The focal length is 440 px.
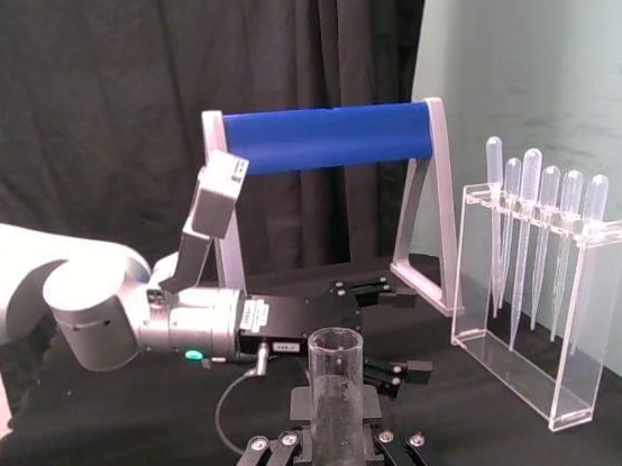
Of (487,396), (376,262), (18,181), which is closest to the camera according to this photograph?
(487,396)

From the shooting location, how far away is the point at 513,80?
0.945 m

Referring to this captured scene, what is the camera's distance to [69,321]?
12.42 inches

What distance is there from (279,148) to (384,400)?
0.295 metres

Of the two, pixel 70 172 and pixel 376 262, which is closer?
pixel 376 262

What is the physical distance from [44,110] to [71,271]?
38.96 inches

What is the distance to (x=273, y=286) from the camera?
27.68 inches

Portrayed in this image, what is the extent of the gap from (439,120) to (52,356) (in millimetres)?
575

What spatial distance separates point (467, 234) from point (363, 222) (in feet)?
1.437

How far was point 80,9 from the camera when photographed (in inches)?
41.32

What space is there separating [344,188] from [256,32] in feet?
1.400

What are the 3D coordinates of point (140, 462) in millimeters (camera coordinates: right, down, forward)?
(-149, 201, 379)

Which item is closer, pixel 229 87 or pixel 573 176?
pixel 573 176

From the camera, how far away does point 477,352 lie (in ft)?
1.642

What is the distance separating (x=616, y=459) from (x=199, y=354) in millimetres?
352

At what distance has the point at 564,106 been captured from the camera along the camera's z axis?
2.703ft

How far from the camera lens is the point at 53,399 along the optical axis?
0.467 m

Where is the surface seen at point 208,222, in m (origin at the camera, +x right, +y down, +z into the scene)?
(-0.064, -0.006, 0.275)

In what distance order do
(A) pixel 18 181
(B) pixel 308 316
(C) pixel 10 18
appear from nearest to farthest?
(B) pixel 308 316 → (C) pixel 10 18 → (A) pixel 18 181

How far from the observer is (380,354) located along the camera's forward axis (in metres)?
0.514

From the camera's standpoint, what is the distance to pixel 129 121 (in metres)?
1.132

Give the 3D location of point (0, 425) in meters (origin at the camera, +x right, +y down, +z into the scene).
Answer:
(-0.934, 0.579, 1.295)
